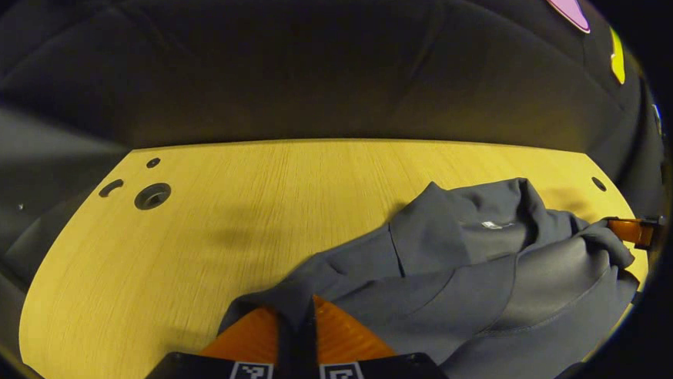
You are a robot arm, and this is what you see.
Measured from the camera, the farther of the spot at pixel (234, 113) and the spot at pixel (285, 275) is the spot at pixel (234, 113).
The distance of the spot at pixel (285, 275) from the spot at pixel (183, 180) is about 192 mm.
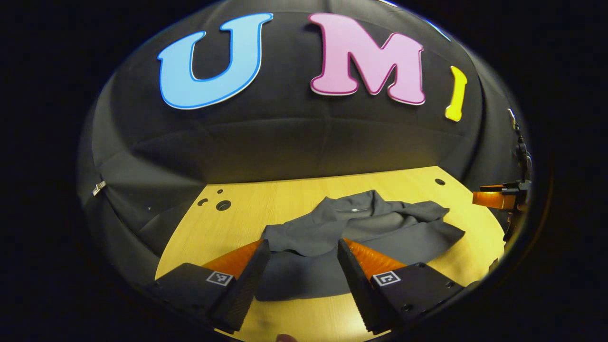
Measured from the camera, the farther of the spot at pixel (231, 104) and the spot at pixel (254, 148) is the spot at pixel (254, 148).
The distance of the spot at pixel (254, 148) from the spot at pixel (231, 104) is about 161 mm.
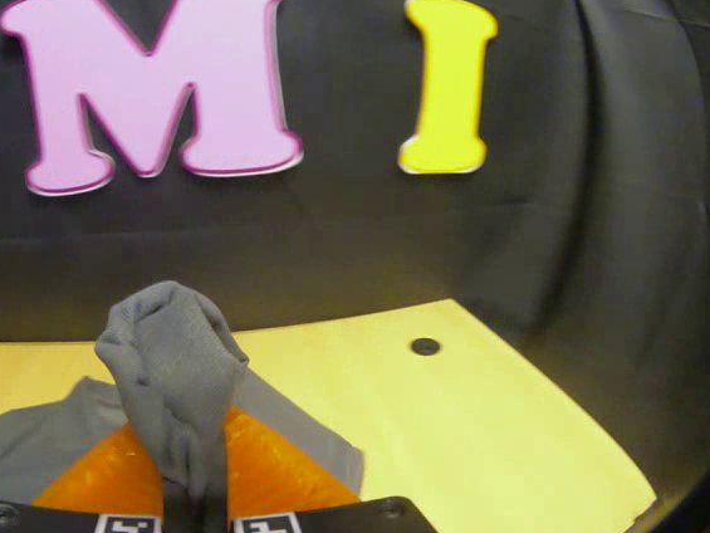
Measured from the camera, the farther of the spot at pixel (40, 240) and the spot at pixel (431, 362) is the spot at pixel (431, 362).
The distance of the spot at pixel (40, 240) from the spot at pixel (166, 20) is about 375 mm.
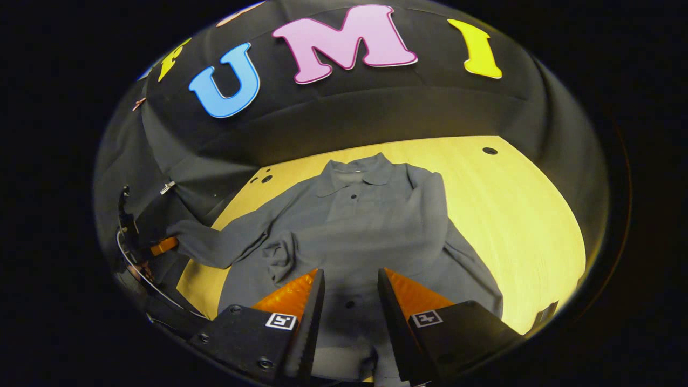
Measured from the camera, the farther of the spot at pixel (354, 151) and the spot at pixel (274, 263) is the spot at pixel (354, 151).
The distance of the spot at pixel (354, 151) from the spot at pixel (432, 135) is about 301 mm.
